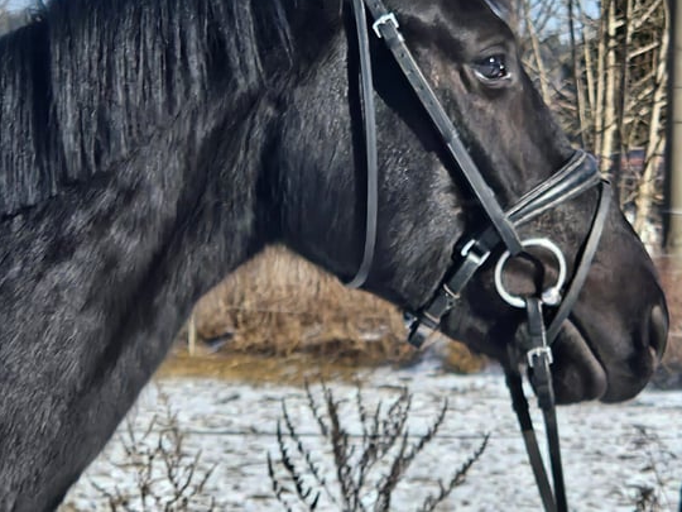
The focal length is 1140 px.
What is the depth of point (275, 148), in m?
1.090
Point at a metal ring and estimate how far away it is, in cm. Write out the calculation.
Position in the image: (547, 292)
Endpoints: (499, 293), (565, 258)
Span in the image = sqrt((565 - 499)^2 + (293 - 258)^2) = 75 px
True span: about 7.3 cm
Depth = focal length * true span / span in the image = 1140 * 7.3 / 75 = 111.0 cm
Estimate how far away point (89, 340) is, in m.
1.052
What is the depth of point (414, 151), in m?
1.102
